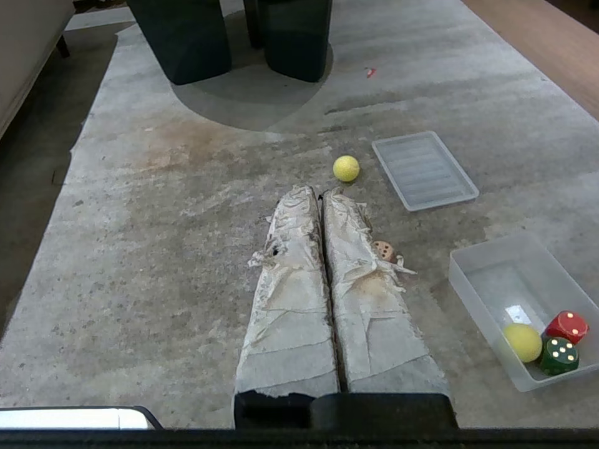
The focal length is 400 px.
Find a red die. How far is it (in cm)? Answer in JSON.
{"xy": [569, 326], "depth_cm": 67.3}
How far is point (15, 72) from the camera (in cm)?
120.2
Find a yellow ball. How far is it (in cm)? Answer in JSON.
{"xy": [521, 335], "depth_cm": 66.8}
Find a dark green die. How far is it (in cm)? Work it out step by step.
Position in the image: (560, 354)
Opposite edges: (559, 337), (559, 373)
Apparent span = 373 - 337 = 36 px
Physical span ≈ 5.7 cm
Depth = focal length · physical span / apparent span = 400 · 5.7 / 36 = 63.3 cm
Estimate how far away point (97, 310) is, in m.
0.863
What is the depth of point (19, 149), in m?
1.301
